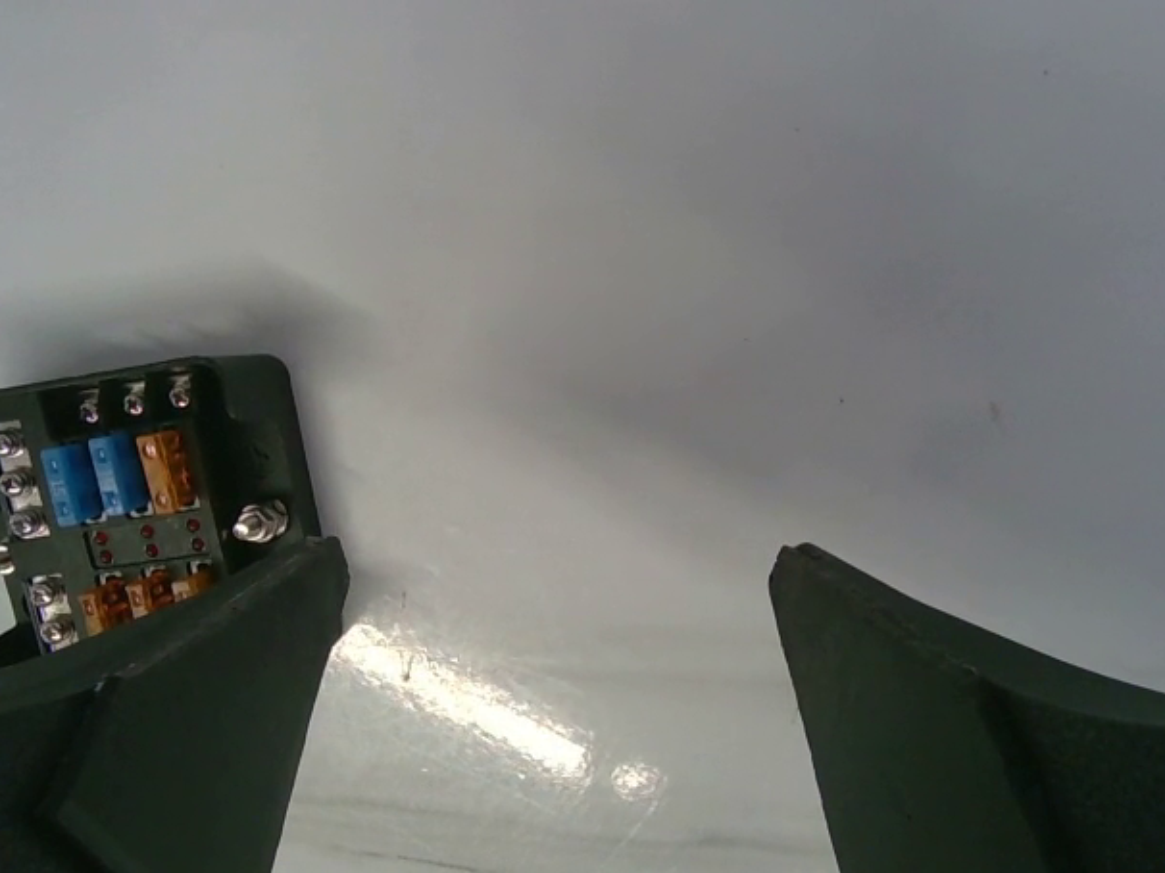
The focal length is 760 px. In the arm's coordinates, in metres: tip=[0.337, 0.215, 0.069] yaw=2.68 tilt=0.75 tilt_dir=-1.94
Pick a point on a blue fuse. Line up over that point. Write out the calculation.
Blue fuse: pixel (116, 460)
Going straight down, the gripper lands at: (571, 507)
Error right in the picture ≈ -0.105 m
Error up in the picture ≈ 0.016 m
Picture right, in the arm's axes = (cos(yaw), sin(yaw)) = (cos(2.68), sin(2.68)) = (-0.895, 0.445)
Picture up, in the arm's axes = (-sin(yaw), cos(yaw)) = (-0.445, -0.895)
Move = error right * picture right + error up * picture up = -0.105 * (-0.895, 0.445) + 0.016 * (-0.445, -0.895) = (0.087, -0.061) m
New position = tip + move = (0.337, 0.215) + (0.087, -0.061) = (0.424, 0.154) m
Distance to move = sqrt(0.087^2 + (-0.061)^2) = 0.106 m
Lined up before the move (within 0.02 m)? 0.106 >= 0.02, so no
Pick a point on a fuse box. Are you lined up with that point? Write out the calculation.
Fuse box: pixel (147, 481)
Going straight down, the gripper lands at: (571, 507)
Error right in the picture ≈ -0.100 m
Error up in the picture ≈ 0.010 m
Picture right, in the arm's axes = (cos(yaw), sin(yaw)) = (cos(2.68), sin(2.68)) = (-0.895, 0.445)
Picture up, in the arm's axes = (-sin(yaw), cos(yaw)) = (-0.445, -0.895)
Move = error right * picture right + error up * picture up = -0.100 * (-0.895, 0.445) + 0.010 * (-0.445, -0.895) = (0.085, -0.053) m
New position = tip + move = (0.337, 0.215) + (0.085, -0.053) = (0.422, 0.162) m
Distance to move = sqrt(0.085^2 + (-0.053)^2) = 0.100 m
Lined up (within 0.02 m)? 0.100 >= 0.02, so no
